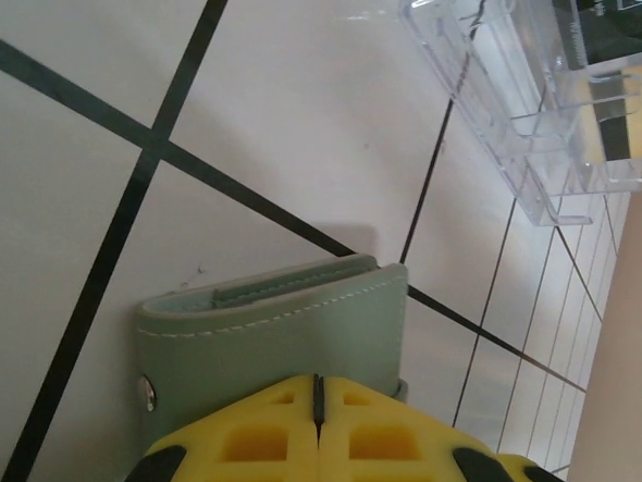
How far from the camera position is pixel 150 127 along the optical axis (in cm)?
7.8

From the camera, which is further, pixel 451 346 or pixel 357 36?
pixel 451 346

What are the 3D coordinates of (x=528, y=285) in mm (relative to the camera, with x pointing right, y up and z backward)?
(138, -30, -288)

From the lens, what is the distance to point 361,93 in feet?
0.404

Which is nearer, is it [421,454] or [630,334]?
[421,454]

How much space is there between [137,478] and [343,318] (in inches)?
2.16

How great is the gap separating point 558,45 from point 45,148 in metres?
0.194

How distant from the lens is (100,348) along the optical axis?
77mm

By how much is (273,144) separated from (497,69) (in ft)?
0.447

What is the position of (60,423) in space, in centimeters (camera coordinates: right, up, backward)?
(-4.5, -3.2, -7.3)

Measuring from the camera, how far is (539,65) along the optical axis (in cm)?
19.8

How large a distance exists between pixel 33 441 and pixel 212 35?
0.263ft

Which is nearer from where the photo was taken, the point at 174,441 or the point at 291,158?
the point at 174,441

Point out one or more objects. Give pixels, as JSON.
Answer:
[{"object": "clear acrylic rack", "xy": [510, 97]}]

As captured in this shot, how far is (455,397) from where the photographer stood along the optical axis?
0.707 ft

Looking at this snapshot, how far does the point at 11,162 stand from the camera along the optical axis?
0.062 meters

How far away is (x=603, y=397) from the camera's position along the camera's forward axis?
61.5cm

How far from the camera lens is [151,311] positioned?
80 millimetres
